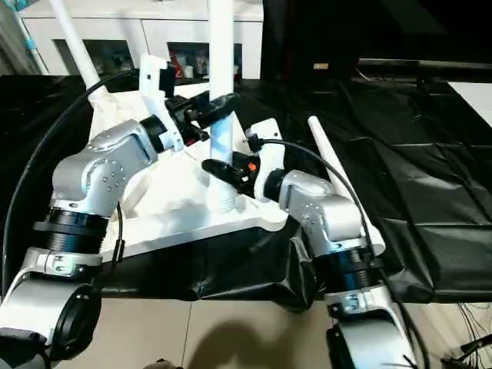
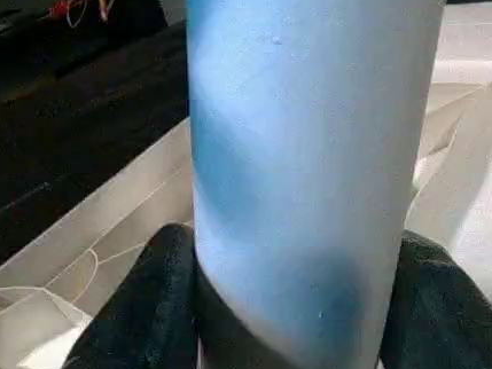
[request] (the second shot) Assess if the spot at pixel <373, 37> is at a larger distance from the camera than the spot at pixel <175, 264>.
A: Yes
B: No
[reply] B
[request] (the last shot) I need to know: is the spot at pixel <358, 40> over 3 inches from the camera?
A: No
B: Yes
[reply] A
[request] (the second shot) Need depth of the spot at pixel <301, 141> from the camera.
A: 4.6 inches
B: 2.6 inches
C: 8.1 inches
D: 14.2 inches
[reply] B
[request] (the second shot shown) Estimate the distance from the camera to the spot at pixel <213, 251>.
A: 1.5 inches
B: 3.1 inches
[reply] B
